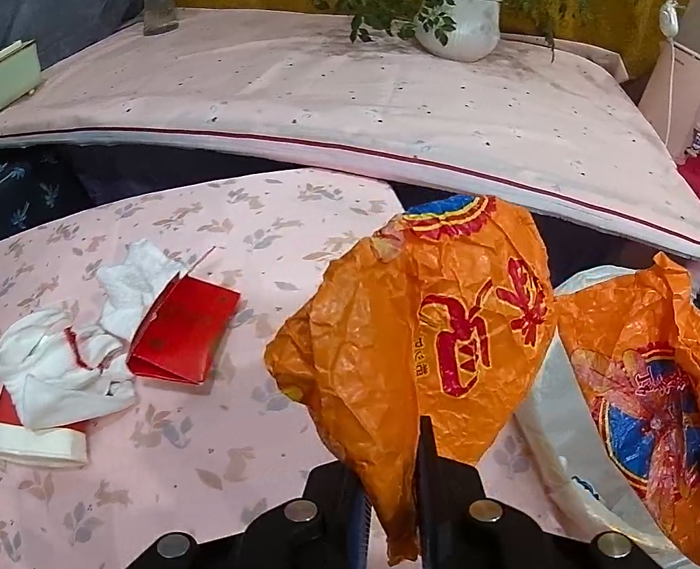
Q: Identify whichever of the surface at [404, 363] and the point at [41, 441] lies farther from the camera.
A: The point at [41, 441].
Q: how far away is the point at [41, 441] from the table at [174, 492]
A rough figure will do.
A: 10 cm.
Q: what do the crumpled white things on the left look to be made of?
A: soft fabric, maybe knitted
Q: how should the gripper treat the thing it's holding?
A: grip gently, it's thin and could tear
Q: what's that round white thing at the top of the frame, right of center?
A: It's a white pot with a leafy green plant in it.
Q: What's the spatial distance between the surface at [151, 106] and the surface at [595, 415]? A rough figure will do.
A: 58 cm.
